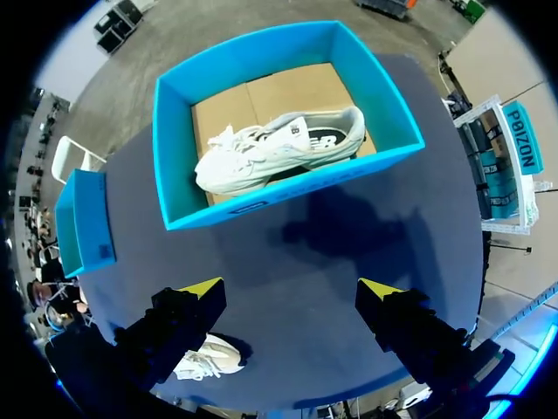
### What distance separates the table shoe @ (207,358) from the camera?
(1) 140mm (2) 279mm (3) 554mm
(2)

### Could you check which is nearer to the camera, the spot at (256,254) or the spot at (273,196)?
(1) the spot at (273,196) (2) the spot at (256,254)
(1)

### Work out how far the spot at (221,67) is from the spot at (273,196).
(1) 297mm (2) 173mm
(1)

### Depth of the spot at (207,348) from the viewer?
(1) 2731mm (2) 1307mm (3) 625mm (4) 299mm
(4)

### The spot at (244,112) or the spot at (309,182): which one is farther away from the camera?
(1) the spot at (309,182) (2) the spot at (244,112)
(2)

### How far off is the spot at (393,205) from whoever took this picture?
(1) 315mm (2) 476mm
(1)

### Distance of the spot at (244,112) relative to the table shoe @ (207,358)?
(1) 946mm (2) 306mm (3) 538mm (4) 174mm
(3)

